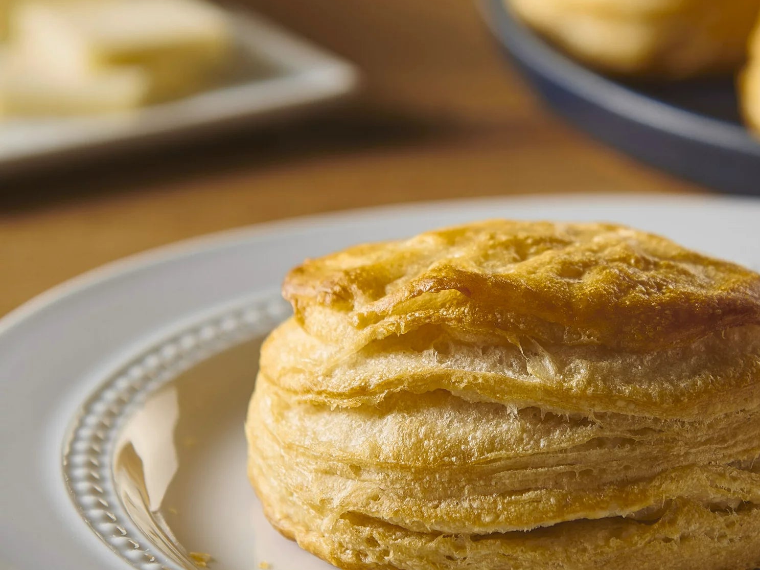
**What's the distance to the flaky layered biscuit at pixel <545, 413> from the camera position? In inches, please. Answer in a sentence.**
Relative to the camera, the flaky layered biscuit at pixel <545, 413> sits at a depth of 9.9 inches.

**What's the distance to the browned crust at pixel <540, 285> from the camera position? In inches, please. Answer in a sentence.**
Relative to the camera, the browned crust at pixel <540, 285> sits at a depth of 9.9 inches.

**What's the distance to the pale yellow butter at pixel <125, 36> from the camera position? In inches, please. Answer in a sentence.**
Relative to the camera, the pale yellow butter at pixel <125, 36> sits at a depth of 18.3 inches.

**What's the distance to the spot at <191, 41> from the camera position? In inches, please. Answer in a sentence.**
Relative to the camera, the spot at <191, 41> sits at a depth of 18.3 inches.

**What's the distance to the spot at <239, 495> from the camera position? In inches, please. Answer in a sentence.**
Relative to the camera, the spot at <239, 495> sits at a depth of 11.0 inches.

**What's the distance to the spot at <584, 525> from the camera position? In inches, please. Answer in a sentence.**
Relative to the camera, the spot at <584, 525> sits at a depth of 10.0 inches.

